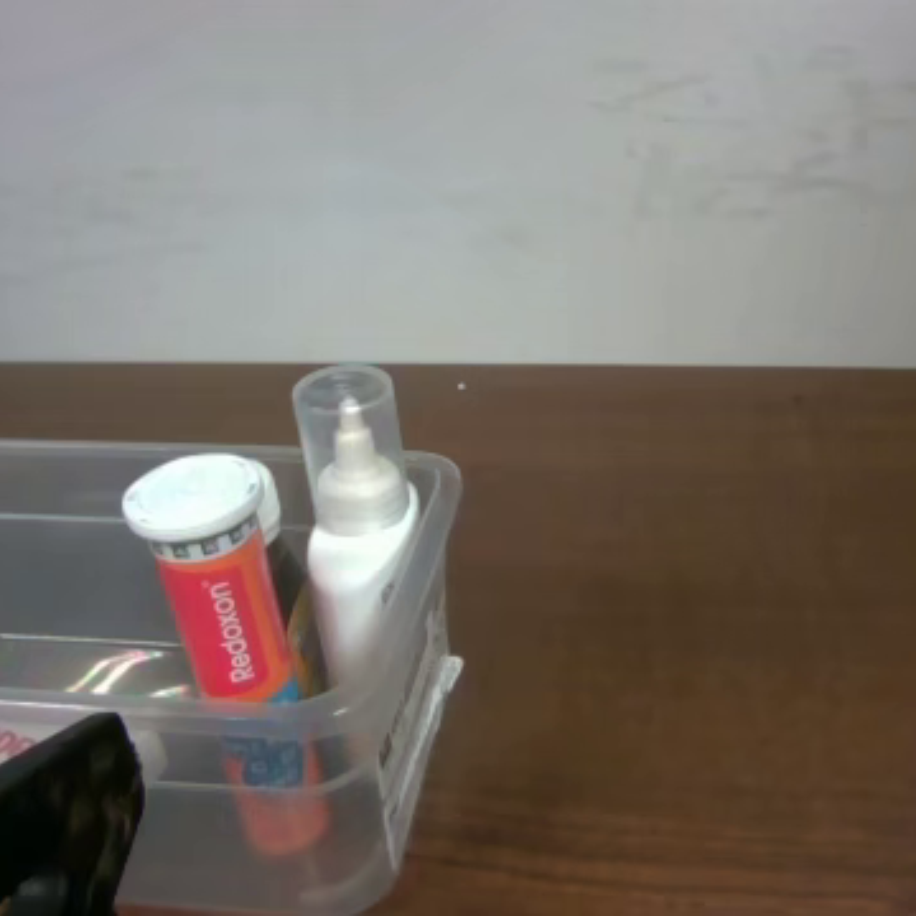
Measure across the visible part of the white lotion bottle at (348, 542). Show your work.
True size ≈ 2.9 cm
Endpoints: (312, 539), (403, 547)
Size in the image = √((403 − 312)² + (547 − 539)²) = 91 px
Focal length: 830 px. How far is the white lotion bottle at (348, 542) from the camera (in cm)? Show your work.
Distance = focal length × true size ÷ size in the image = 830 × 2.9 ÷ 91 = 26.5 cm
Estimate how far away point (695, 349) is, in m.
0.622
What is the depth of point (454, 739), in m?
0.318
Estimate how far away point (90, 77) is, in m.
0.569
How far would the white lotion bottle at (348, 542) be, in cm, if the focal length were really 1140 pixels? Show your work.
Distance = focal length × true size ÷ size in the image = 1140 × 2.9 ÷ 91 = 36.3 cm
